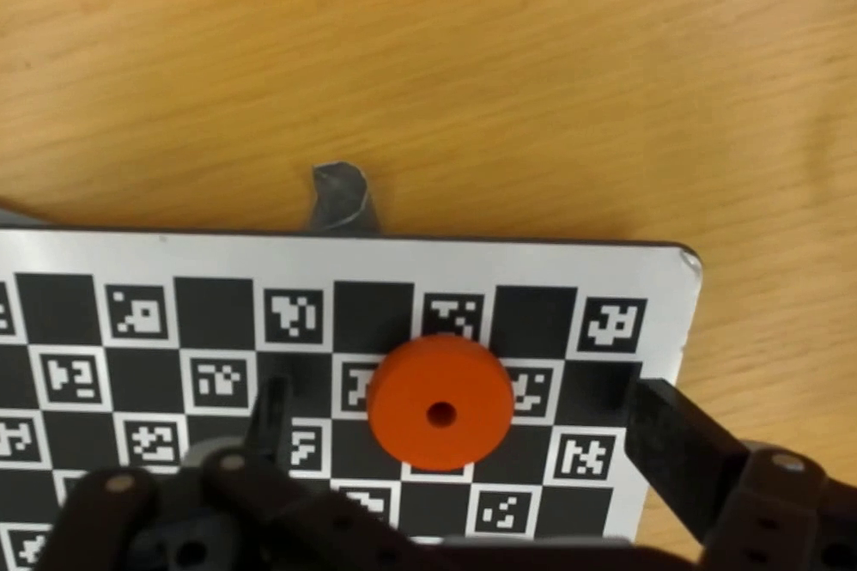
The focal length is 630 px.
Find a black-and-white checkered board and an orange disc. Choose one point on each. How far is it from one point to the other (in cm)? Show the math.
Black-and-white checkered board: at (21, 357), depth ≈ 16.8 cm
Orange disc: at (441, 387), depth ≈ 15.6 cm
Difference across the image ≈ 11.0 cm
Depth difference = 16.8 − 15.6 = 1.2 cm
Straight-line distance = √(difference across the image² + depth difference²) = √(11.0² + 1.2²) = 11.1 cm
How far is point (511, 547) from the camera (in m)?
0.097
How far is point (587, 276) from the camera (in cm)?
15.3
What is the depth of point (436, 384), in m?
0.155
